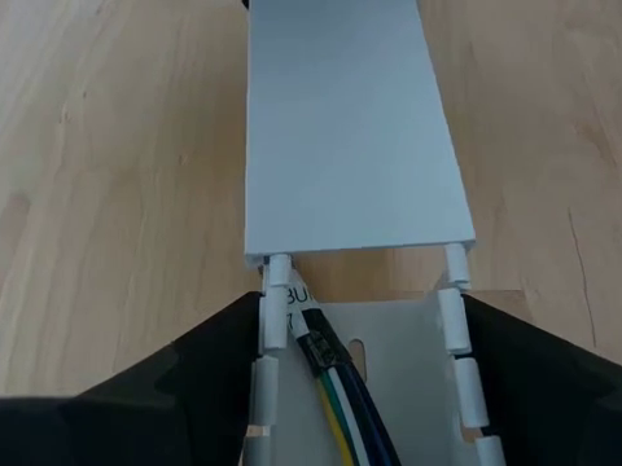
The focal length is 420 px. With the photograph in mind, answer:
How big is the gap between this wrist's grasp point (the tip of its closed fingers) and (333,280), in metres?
0.024

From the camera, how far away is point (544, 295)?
129 mm

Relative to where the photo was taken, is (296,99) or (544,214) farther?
(544,214)

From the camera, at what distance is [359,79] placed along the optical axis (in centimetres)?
11.0

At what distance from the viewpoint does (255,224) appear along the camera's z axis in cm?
9.4

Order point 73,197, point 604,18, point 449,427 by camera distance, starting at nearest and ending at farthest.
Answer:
point 449,427 → point 73,197 → point 604,18

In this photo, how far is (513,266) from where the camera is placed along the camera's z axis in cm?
13.4

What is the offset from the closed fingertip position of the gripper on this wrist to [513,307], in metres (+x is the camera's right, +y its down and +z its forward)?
(0.050, 0.003, 0.019)

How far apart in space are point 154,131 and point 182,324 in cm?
8.0

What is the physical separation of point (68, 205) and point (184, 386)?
12.2cm

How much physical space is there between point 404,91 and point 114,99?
0.127 m

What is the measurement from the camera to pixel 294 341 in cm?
11.3

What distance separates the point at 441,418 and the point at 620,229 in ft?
0.297

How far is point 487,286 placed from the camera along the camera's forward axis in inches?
5.18

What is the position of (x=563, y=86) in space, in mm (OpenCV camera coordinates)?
(101, -59, 164)

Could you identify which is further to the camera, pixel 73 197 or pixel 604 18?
pixel 604 18

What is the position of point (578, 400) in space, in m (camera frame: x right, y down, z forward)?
(0.039, 0.024, 0.059)

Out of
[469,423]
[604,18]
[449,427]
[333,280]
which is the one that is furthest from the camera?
[604,18]

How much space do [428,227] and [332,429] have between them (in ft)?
0.187

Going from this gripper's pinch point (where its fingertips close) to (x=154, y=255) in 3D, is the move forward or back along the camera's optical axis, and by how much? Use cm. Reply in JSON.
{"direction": "forward", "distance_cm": 3.5}

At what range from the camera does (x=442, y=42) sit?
0.178 meters

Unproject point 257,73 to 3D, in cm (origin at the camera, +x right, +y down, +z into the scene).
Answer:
(-1.4, -4.3, 11.4)

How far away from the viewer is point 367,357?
0.378 ft

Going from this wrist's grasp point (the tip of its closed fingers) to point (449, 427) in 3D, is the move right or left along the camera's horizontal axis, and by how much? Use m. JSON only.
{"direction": "right", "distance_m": 0.022}

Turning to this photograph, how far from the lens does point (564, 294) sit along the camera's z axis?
0.129 meters

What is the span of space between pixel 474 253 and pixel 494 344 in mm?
60

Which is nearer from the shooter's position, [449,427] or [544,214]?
[449,427]
